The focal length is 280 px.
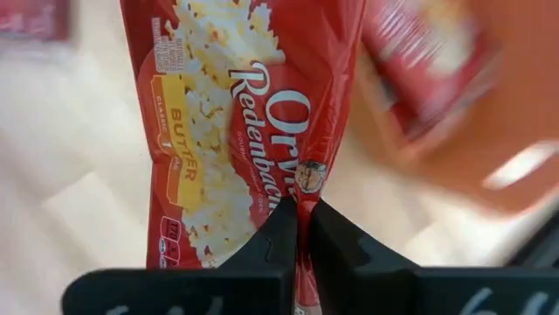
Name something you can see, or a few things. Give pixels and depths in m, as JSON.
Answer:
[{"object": "orange basket", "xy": [489, 105], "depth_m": 0.270}]

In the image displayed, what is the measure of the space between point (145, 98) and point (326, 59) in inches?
2.88

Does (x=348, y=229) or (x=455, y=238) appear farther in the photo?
(x=455, y=238)

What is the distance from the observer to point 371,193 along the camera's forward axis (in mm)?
289

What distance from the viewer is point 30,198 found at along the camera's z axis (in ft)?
0.667

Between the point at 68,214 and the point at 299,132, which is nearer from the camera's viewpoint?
the point at 299,132

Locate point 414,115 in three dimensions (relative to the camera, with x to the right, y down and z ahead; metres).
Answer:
(0.119, -0.038, 0.248)

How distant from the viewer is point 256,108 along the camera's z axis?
9.2 cm

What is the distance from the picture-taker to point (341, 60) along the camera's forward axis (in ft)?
0.264

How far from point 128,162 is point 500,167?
12.42 inches

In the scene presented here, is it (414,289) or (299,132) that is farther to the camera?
(299,132)

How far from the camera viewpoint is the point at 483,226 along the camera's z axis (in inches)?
12.95

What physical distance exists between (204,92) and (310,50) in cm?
4.1

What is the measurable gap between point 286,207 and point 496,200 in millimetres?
229

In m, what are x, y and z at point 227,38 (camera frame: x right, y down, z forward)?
(-0.016, -0.038, 0.090)

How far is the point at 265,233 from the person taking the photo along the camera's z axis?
75 millimetres

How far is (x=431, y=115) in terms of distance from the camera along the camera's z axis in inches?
9.63

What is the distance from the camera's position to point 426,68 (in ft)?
0.769
